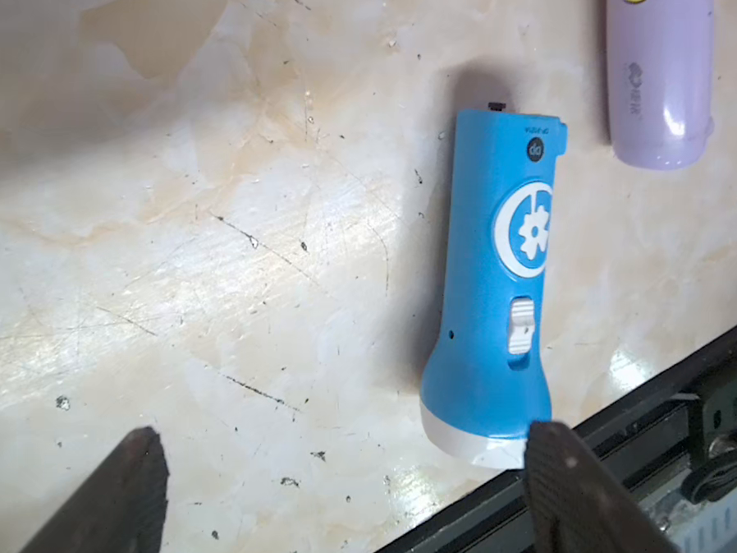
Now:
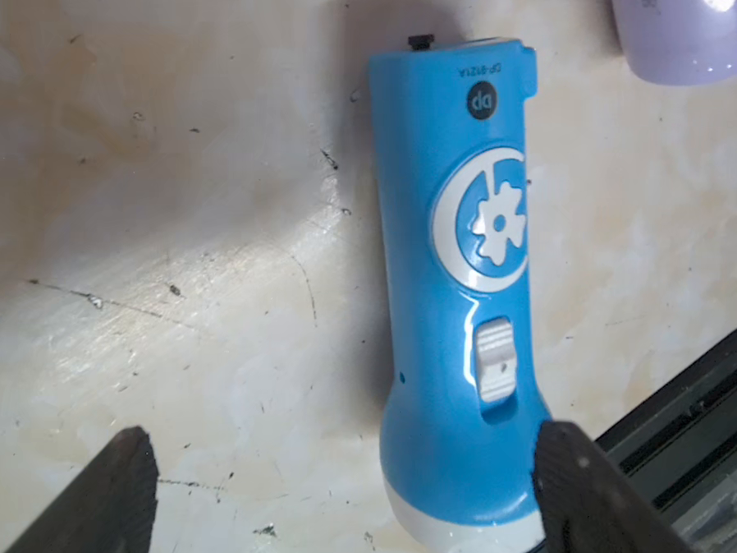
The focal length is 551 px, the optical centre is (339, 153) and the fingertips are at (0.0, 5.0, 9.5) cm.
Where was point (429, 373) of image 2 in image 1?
[474, 327]
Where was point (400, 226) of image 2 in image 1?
[470, 223]
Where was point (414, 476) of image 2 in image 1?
[451, 403]
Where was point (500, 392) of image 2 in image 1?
[520, 348]
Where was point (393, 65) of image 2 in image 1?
[480, 116]
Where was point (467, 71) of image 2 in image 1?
[529, 129]
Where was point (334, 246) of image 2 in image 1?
[409, 238]
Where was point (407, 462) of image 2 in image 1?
[447, 393]
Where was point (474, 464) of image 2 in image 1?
[498, 395]
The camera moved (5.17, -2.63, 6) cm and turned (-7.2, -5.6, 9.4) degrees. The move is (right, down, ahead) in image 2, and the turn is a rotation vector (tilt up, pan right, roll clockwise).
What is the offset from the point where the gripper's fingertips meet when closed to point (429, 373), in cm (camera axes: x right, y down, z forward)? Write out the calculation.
Same point in image 1: (474, 327)
Lens distortion: small
With the camera's turn undone = (474, 327) rotated by (7.2, 5.6, -9.4) degrees = (549, 229)
Parallax in y = 229 - 373 = -144 px
Pixels from centre = 229 - 153 = 76 px
Depth = (focal length * move down - pixels from centre * move ahead) / parallax = (551 * (-2.63) - 76 * 6) / (-144) = (-1449.13 - 456) / (-144) = -1905.13 / (-144) = 13.2 cm
Right of the camera: about 2.2 cm
Down from the camera: about 5.0 cm
From the fingertips = (right, down, depth) - fingertips = (2.2, 5.0, 13.2) - (0.0, 5.0, 9.5) = (2.2, 0.0, 3.7) cm
Would the fingertips close on that exact spot? no
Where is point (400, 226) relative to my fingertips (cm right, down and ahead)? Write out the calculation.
Same point in image 1: (470, 223)
Lens distortion: small
With the camera's turn undone = (470, 223) rotated by (7.2, 5.6, -9.4) degrees = (532, 127)
Parallax in x = 532 - 400 = 132 px
Pixels from centre = 532 - 339 = 193 px
Depth = (focal length * move right - pixels from centre * move ahead) / parallax = (551 * 5.17 - 193 * 6) / 132 = (2848.67 - 1158) / 132 = 1690.67 / 132 = 12.8 cm
Right of the camera = (x - centre x) * depth / focal length = (400 - 339) * 12.8 / 551 = 1.4 cm
Down from the camera = (y - centre y) * depth / focal length = (226 - 153) * 12.8 / 551 = 1.7 cm
From the fingertips = (right, down, depth) - fingertips = (1.4, 1.7, 12.8) - (0.0, 5.0, 9.5) = (1.4, -3.3, 3.3) cm
Would the fingertips close on that exact spot? no
